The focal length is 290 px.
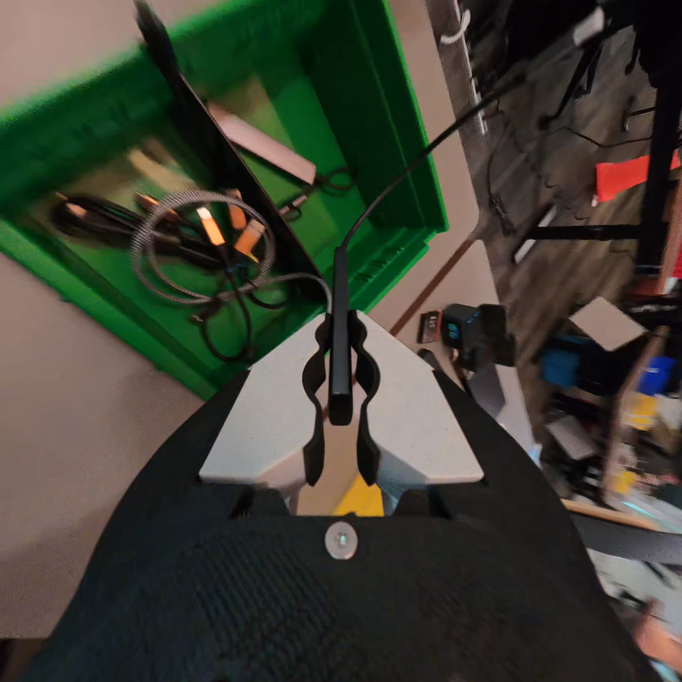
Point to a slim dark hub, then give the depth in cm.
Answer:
[340,332], 12.8 cm

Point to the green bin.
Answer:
(398, 155)

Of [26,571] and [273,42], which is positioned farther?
[26,571]

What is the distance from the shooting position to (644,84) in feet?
7.741

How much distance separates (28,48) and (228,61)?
0.122m

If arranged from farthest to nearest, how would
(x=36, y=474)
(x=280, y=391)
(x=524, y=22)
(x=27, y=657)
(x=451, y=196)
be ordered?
(x=524, y=22), (x=27, y=657), (x=451, y=196), (x=36, y=474), (x=280, y=391)

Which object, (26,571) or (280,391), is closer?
(280,391)

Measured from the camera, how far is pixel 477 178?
152.8 cm

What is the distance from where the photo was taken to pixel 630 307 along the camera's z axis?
381.8 centimetres

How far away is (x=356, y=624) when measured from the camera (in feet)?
0.134

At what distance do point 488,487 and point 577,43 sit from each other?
0.186m

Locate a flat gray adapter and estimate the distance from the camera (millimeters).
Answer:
(265, 147), 263 millimeters

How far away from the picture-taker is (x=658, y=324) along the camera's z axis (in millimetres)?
2482

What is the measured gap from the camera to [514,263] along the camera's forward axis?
78.61 inches

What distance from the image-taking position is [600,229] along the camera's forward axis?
1700mm

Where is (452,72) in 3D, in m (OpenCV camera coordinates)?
(0.482, -1.159, 1.234)

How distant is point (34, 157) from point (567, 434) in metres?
4.174

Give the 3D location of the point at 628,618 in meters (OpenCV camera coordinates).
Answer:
(1.694, 1.638, 1.688)

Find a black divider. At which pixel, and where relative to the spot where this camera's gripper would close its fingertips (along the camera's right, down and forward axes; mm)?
(221, 155), offset (-88, -123, 58)

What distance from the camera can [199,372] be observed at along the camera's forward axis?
0.848 ft

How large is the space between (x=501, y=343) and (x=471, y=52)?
4.877 ft
